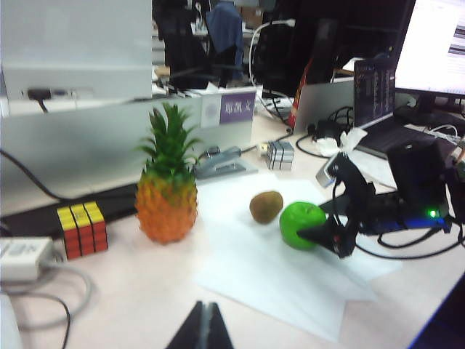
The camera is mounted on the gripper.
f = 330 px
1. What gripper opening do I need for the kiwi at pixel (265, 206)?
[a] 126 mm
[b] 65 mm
b
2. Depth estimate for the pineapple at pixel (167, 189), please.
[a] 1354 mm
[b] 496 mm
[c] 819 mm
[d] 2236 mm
b
